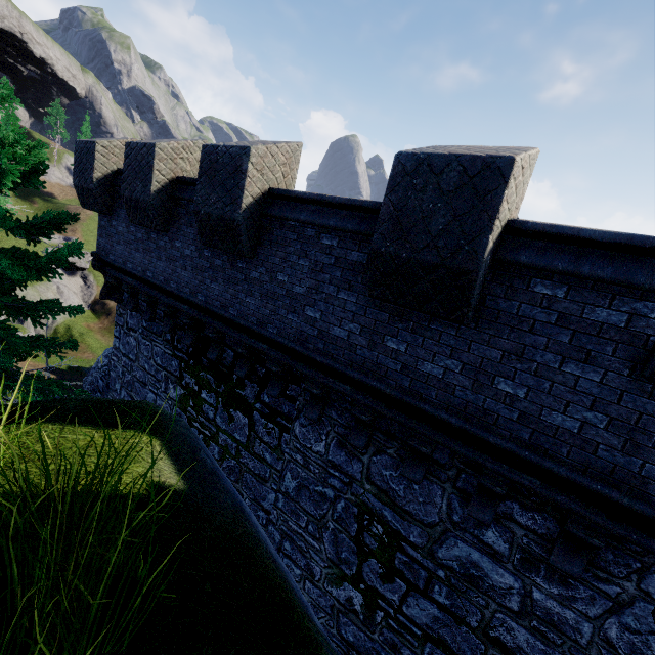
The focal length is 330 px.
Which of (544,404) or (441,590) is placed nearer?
(544,404)

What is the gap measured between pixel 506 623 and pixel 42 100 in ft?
355

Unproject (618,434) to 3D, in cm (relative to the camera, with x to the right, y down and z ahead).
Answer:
(297, 109, 335)

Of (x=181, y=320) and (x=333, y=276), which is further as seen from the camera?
(x=181, y=320)

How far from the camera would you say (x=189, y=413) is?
8.55 meters

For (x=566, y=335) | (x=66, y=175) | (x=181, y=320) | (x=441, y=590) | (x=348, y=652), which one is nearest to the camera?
(x=566, y=335)

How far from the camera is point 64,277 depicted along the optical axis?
153ft

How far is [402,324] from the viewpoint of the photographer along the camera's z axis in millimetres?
4586

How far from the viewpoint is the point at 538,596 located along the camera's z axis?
4.27 meters

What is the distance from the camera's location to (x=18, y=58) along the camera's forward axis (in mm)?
61844

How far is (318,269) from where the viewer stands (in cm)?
534

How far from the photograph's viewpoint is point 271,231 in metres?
5.88

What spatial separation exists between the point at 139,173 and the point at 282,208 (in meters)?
4.04

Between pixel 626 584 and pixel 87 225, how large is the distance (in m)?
75.2

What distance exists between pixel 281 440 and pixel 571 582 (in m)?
4.85

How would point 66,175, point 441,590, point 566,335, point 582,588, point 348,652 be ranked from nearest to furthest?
point 566,335
point 582,588
point 441,590
point 348,652
point 66,175

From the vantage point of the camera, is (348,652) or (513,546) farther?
(348,652)

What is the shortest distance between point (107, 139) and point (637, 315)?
37.8 ft

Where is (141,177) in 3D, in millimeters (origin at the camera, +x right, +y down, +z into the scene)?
(-4125, -3330, 7273)

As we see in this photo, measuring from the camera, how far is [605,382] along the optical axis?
3.38m

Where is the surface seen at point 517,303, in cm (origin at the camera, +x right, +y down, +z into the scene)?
(219, -28, 378)

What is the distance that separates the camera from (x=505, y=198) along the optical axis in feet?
11.1

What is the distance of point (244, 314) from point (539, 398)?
4.98 meters
